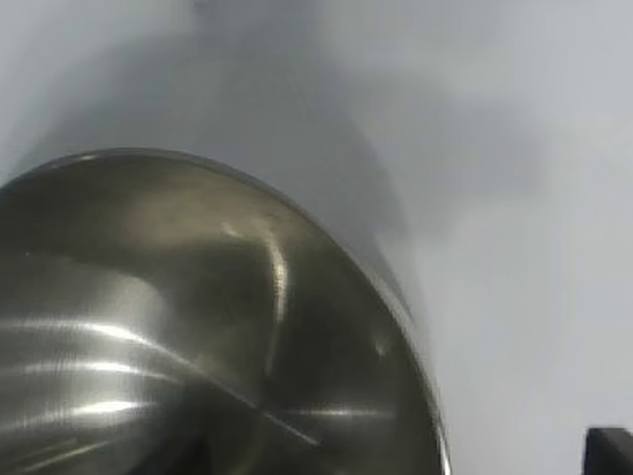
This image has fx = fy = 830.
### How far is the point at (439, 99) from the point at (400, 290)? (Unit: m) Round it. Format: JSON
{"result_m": 0.07}

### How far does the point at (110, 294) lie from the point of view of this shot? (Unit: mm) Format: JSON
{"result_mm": 312}

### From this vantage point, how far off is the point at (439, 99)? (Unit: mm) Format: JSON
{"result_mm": 299}

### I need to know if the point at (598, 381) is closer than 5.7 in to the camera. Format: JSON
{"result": false}

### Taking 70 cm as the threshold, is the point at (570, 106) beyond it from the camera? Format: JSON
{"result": false}

